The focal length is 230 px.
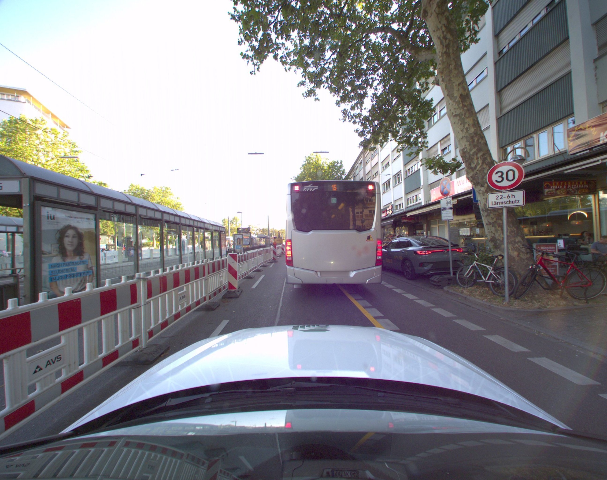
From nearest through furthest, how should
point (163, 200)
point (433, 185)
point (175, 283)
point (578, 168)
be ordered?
point (175, 283) < point (578, 168) < point (433, 185) < point (163, 200)

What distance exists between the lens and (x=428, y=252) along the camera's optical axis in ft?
25.3

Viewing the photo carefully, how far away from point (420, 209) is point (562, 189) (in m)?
7.87

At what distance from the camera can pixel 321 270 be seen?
5840 millimetres

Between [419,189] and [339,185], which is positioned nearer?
[339,185]

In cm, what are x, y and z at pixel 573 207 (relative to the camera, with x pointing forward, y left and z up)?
(1230, -1440, 166)

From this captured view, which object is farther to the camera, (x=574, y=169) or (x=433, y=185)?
(x=433, y=185)

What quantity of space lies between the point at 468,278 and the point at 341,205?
162 inches

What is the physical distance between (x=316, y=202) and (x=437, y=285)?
4.50 metres

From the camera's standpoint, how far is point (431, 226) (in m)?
18.5

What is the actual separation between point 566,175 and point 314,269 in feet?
32.5

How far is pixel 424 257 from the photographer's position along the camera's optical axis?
25.3ft

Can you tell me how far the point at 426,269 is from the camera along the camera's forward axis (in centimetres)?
776

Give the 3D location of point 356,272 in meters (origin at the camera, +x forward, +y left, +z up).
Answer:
(5.79, -1.23, -0.86)

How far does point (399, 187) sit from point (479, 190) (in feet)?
65.8

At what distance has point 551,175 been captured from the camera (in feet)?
27.1

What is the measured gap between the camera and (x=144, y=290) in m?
3.08

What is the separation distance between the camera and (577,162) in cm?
667

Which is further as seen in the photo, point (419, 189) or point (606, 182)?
point (419, 189)

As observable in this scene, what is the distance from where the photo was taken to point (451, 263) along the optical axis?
25.1 ft

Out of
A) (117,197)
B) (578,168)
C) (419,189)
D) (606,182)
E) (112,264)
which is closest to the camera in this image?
(112,264)

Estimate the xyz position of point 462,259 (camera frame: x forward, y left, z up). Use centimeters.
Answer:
(642, -439, -59)

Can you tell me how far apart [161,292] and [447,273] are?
25.0 ft
